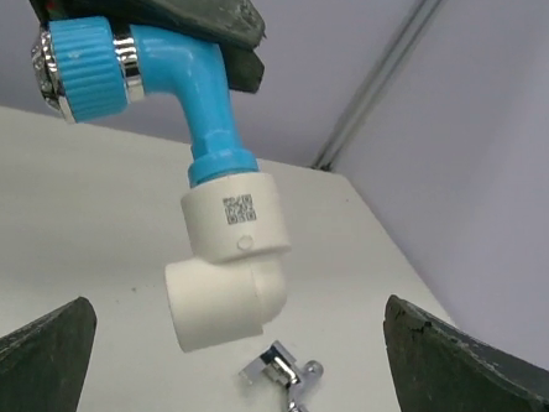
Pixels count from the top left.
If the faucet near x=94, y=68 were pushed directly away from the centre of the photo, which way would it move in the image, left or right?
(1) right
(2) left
2
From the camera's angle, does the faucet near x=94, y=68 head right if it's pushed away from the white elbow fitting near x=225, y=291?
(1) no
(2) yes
1
